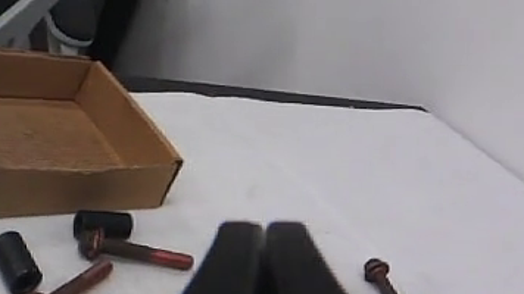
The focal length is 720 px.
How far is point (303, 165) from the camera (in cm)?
68.6
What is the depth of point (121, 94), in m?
0.57
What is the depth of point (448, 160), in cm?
86.2
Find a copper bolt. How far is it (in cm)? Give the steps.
Position in the image: (93, 243)
Endpoints: (78, 242), (192, 255)
Apparent size = sqrt((192 - 78)**2 + (255 - 242)**2) = 115 px
Physical size ~ 7.5 cm
Depth = focal length * physical size / apparent size = 720 * 7.5 / 115 = 47.0 cm
